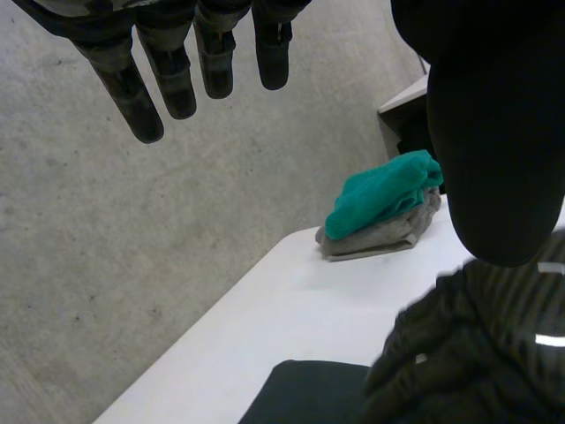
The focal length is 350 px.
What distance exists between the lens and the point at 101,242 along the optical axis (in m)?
0.623

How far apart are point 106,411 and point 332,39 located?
1.515 m

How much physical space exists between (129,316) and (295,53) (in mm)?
1031

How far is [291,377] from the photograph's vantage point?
39.6cm

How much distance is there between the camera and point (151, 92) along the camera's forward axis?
0.765 meters

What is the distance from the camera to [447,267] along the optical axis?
1.570 feet

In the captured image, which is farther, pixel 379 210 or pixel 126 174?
pixel 126 174

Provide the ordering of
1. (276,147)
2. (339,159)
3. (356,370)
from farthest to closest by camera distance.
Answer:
1. (339,159)
2. (276,147)
3. (356,370)

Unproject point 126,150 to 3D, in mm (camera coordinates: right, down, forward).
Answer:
(-315, -130, 695)

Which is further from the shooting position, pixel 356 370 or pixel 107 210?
pixel 107 210

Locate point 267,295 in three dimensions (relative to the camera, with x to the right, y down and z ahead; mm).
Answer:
(-32, 158, 679)

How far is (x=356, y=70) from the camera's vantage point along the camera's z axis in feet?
5.284

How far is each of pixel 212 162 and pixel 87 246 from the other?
0.355 metres

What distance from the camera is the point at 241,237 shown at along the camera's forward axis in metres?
0.878

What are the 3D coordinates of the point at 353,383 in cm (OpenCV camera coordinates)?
(7.0, 16.7, 34.1)

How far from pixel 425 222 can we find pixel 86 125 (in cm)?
64.7

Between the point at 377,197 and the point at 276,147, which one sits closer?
the point at 377,197

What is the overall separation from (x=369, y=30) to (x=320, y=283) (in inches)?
67.57

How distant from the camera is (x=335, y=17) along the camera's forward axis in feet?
5.136

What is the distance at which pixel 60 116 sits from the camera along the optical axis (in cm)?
61.5

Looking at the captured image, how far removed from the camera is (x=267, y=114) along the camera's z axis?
3.461 feet

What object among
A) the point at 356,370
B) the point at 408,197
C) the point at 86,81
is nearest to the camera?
the point at 356,370

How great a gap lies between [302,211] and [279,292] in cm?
46.0
